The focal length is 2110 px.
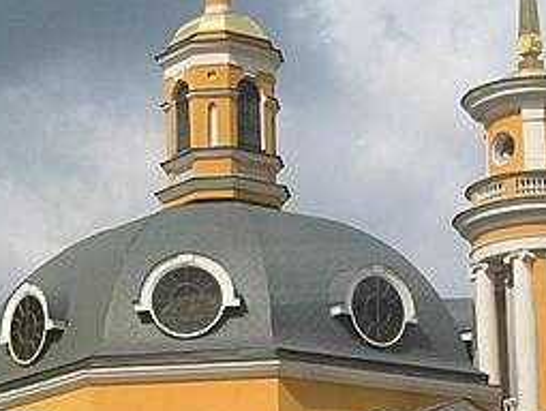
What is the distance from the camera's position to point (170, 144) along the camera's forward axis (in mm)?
48025

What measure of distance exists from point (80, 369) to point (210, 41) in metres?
10.8

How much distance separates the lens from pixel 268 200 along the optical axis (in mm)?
46775

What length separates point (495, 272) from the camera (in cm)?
5166

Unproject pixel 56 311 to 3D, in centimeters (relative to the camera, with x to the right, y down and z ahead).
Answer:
(-431, 211, 4195)

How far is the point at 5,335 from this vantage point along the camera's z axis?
141 feet

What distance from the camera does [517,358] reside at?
50.3 meters

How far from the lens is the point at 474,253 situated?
170ft

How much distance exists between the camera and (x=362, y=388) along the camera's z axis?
40348mm

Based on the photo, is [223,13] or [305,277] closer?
[305,277]

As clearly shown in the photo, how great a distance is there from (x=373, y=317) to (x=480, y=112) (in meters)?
12.6

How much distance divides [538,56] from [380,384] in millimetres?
15582

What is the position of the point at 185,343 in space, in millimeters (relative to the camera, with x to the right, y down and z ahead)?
(-1662, 2613, 39797)

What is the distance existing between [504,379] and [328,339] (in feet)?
39.6

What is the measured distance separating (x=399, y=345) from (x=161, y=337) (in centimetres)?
479

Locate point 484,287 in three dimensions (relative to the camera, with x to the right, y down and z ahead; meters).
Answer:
(5.23, 2.03, 51.87)

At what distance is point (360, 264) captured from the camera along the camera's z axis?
41.6m

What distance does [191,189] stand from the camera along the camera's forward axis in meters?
46.5

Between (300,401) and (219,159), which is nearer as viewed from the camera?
(300,401)

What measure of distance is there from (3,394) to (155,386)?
13.2 feet
